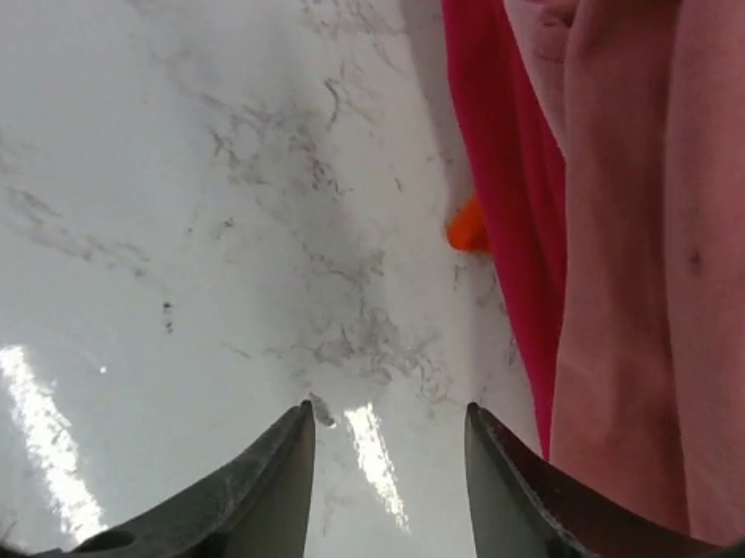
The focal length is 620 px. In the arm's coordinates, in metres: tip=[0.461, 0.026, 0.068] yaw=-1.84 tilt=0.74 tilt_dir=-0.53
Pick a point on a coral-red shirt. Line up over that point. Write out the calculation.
Coral-red shirt: pixel (715, 240)
Where the gripper would land: (349, 376)
Offset right in the picture ≈ 0.048 m
Offset up in the picture ≈ 0.042 m
Picture right, in the arm's axes = (cos(yaw), sin(yaw)) = (cos(-1.84), sin(-1.84)) = (-0.266, -0.964)
Picture up, in the arm's axes = (-sin(yaw), cos(yaw)) = (0.964, -0.266)
Move = offset right × picture right + offset up × picture up = 0.048 × (-0.266, -0.964) + 0.042 × (0.964, -0.266) = (0.028, -0.057) m
New position = tip + move = (0.461, 0.026) + (0.028, -0.057) = (0.489, -0.031) m
Length of the move = √(0.028² + (-0.057)²) = 0.064 m
Lined up to begin with (within 0.02 m)? 0.064 ≥ 0.02, so no
